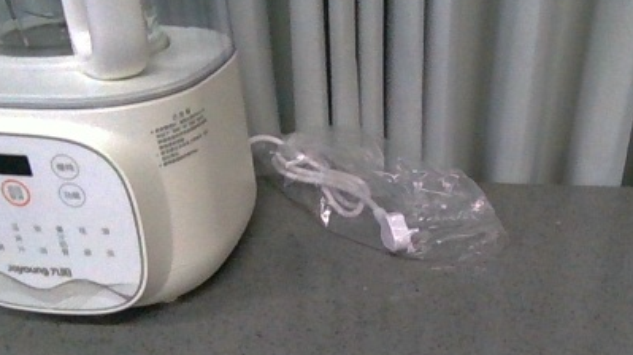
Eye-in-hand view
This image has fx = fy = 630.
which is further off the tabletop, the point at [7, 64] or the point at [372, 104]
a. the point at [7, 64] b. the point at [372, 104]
a

